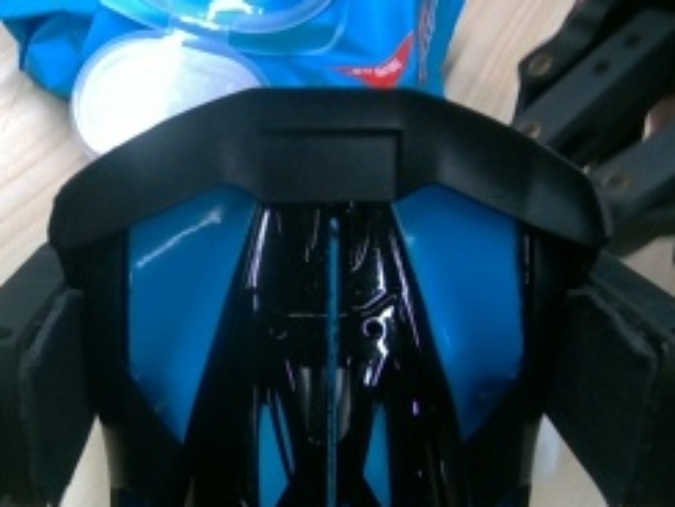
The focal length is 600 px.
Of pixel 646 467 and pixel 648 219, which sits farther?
pixel 648 219

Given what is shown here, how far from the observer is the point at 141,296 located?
0.250 feet

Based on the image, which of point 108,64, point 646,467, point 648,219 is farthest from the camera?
point 108,64

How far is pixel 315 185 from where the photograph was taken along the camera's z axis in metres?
0.07

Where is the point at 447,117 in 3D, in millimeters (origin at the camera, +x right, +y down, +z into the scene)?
(12, -16, 71)

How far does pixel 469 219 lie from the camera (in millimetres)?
75

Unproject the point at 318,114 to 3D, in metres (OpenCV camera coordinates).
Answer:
(-0.002, -0.016, 0.068)

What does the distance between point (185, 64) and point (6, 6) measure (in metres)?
0.09

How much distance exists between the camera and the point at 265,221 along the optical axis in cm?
7.4

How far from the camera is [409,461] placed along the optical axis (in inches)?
3.23

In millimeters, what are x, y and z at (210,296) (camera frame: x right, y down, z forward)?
(-16, 5, 76)

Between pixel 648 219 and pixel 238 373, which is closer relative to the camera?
pixel 238 373

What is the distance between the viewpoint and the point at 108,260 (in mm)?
75

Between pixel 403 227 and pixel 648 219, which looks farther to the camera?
pixel 648 219

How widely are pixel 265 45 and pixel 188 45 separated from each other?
0.03 m

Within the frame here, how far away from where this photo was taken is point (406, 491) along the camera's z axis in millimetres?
83

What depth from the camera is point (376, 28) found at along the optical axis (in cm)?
25.4

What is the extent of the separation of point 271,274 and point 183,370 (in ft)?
0.06

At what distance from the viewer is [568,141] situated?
0.14 meters

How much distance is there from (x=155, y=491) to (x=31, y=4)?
0.25 meters

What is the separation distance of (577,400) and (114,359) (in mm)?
60

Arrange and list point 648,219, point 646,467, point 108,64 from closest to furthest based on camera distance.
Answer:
point 646,467 → point 648,219 → point 108,64
